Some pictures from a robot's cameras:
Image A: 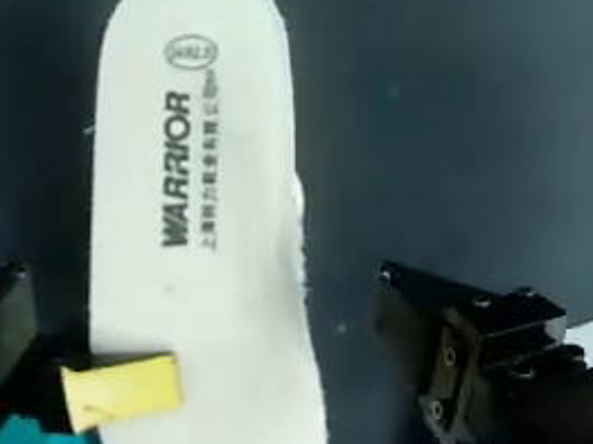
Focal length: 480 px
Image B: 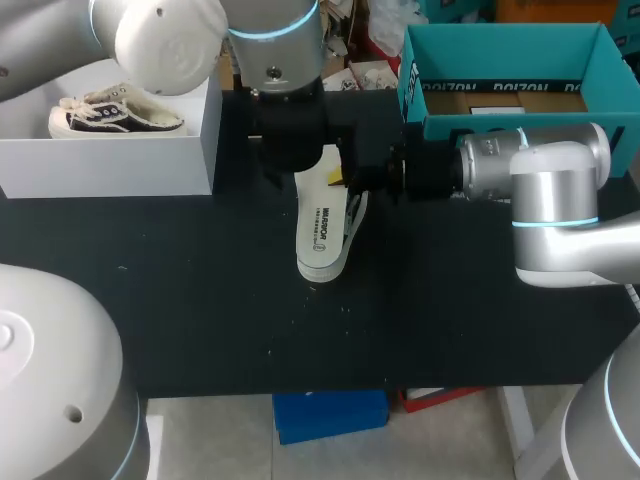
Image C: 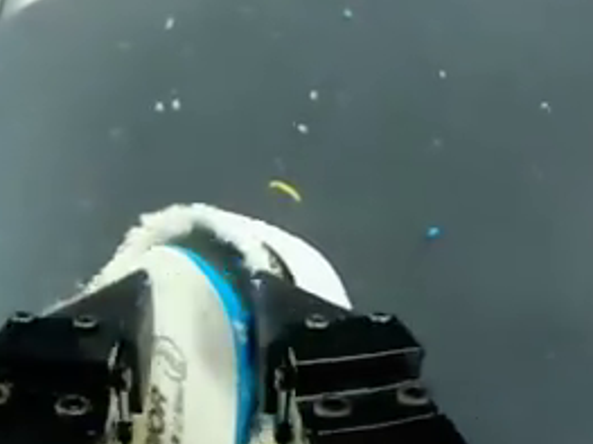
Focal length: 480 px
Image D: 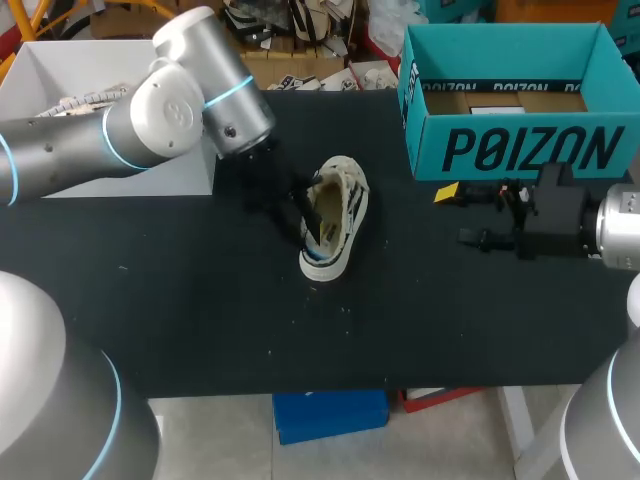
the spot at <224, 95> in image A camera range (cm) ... 15.0
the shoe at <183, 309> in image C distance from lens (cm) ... 11.2
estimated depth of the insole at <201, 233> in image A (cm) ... 15.5
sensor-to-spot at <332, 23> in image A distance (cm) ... 29.8
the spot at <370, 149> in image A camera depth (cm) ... 32.7
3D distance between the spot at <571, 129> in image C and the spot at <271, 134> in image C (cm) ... 11.2
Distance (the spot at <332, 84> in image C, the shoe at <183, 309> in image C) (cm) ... 10.4
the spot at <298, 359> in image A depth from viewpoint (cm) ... 16.3
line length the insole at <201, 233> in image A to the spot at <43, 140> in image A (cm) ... 23.1
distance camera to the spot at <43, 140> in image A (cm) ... 31.6
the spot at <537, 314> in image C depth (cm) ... 13.9
